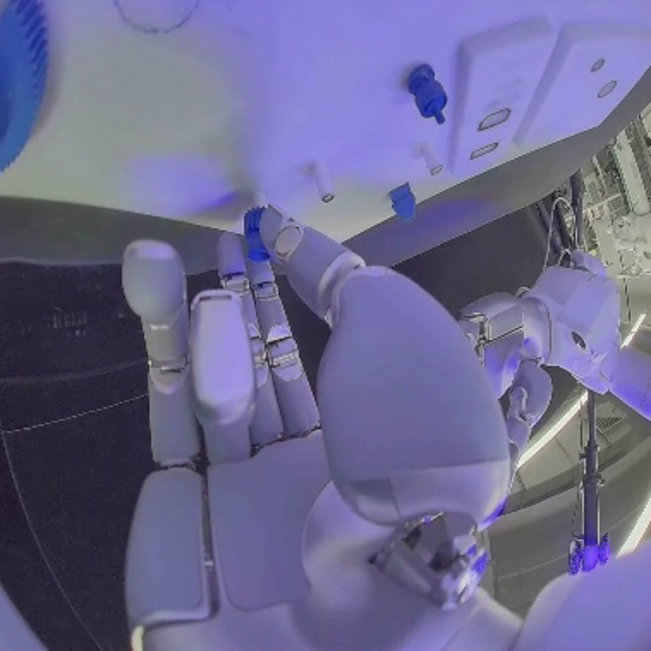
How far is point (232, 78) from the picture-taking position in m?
0.06

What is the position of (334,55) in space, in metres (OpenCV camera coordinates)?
(0.003, -0.077, 0.060)

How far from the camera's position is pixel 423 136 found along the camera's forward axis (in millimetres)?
119

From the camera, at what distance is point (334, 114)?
0.288 feet

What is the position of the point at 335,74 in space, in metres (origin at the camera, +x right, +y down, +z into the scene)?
(0.004, -0.077, 0.068)

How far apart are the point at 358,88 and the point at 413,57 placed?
0.03m

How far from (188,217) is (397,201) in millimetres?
160

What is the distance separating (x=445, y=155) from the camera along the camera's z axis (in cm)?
14.5

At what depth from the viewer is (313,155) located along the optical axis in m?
0.11

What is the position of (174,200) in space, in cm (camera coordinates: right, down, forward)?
(-8.2, -5.2, 10.1)

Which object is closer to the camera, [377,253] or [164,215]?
[164,215]

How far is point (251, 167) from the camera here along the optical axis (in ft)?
0.34

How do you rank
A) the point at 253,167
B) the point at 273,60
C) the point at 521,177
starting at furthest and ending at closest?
the point at 521,177 → the point at 253,167 → the point at 273,60

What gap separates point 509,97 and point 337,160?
110 millimetres

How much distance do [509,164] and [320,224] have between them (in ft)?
0.73

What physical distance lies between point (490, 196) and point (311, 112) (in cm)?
34.3

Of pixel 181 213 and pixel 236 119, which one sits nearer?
pixel 236 119

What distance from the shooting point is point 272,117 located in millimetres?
79

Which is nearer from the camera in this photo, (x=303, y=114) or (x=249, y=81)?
(x=249, y=81)

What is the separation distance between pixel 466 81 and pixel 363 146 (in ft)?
0.21

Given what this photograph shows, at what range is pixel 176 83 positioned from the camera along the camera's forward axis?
4.8 centimetres

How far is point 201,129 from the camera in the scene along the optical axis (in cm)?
7.0

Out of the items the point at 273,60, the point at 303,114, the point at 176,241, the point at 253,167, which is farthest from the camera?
the point at 176,241
